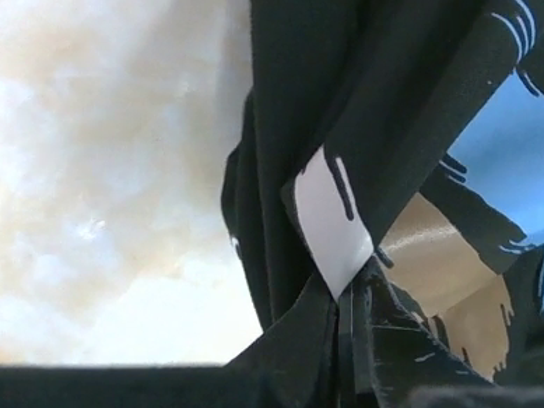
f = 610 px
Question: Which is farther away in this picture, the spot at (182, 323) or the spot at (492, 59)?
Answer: The spot at (182, 323)

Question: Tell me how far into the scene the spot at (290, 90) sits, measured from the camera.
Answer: 17.5 centimeters

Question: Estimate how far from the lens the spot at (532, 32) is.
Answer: 16.5 centimeters

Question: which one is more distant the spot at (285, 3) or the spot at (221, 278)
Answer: The spot at (221, 278)

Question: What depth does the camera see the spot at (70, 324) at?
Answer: 20.2 centimeters

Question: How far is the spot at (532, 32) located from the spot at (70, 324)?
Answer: 16.8 centimeters

